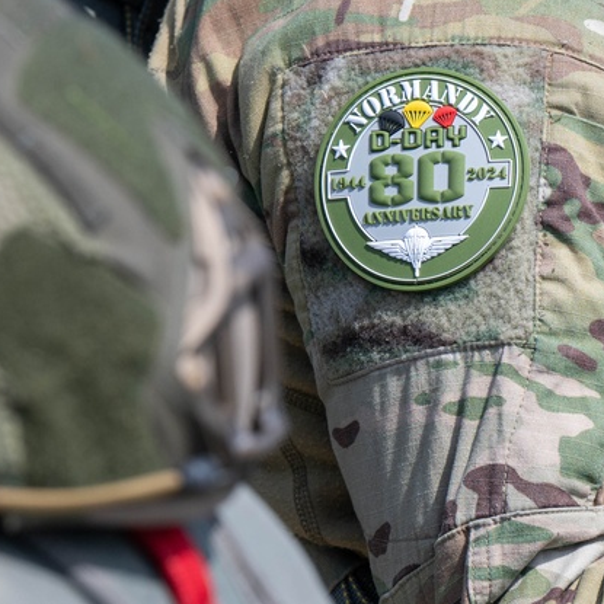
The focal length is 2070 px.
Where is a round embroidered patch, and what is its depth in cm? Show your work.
Location: (419, 179)
Endpoints: (367, 278), (472, 80)
Size in the image = sqrt((472 - 367)^2 + (278 - 80)^2) = 224 px
Real size: about 8.1 cm
Distance from the camera = focal length * real size / size in the image = 2070 * 8.1 / 224 = 74.9 cm
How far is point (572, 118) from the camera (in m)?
0.76
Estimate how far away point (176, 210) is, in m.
0.51
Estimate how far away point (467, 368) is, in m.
0.74
